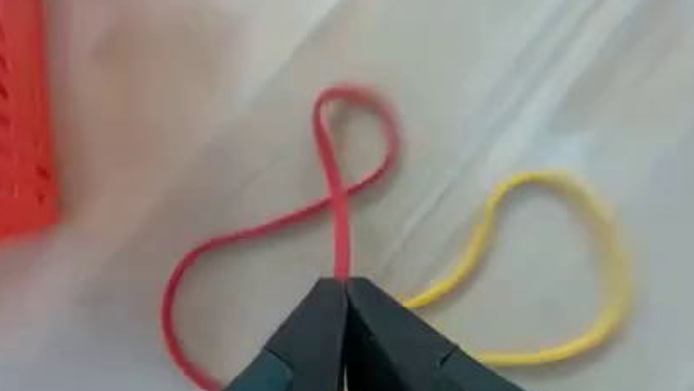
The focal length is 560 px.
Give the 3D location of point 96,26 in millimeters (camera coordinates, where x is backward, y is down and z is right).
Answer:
(-151, -47, -70)

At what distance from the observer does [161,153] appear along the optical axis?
147mm

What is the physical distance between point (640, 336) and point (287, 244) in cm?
9.2

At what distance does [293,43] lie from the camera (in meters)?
0.152

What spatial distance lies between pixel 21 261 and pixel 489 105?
13.2 centimetres

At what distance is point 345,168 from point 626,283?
77 mm

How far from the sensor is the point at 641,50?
6.10 inches

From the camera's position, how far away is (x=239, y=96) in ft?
0.491

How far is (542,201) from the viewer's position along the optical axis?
0.487 feet

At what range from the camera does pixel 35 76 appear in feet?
0.458

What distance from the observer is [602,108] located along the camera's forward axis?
0.152m

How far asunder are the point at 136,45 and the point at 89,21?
0.016m

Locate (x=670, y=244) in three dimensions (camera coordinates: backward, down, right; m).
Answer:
(-0.148, 0.013, 0.082)

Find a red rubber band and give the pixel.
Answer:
(341, 223)

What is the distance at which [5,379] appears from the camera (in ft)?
0.450
